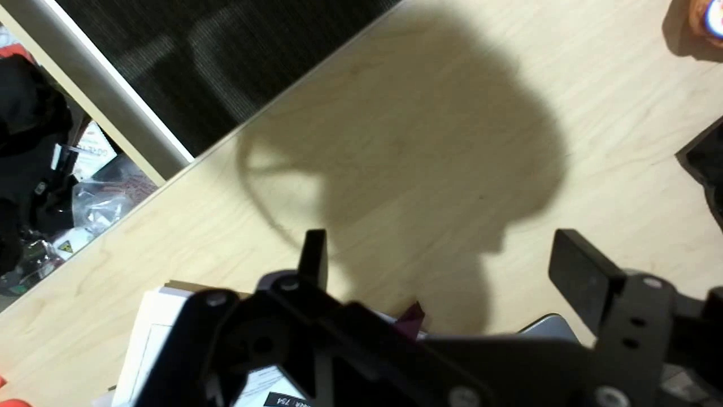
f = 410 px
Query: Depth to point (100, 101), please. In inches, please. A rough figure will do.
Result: 18 inches
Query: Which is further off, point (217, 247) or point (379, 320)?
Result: point (217, 247)
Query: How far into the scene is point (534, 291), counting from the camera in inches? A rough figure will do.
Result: 18 inches
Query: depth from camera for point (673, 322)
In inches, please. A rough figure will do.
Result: 4 inches
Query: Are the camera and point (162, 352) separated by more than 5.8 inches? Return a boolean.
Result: false
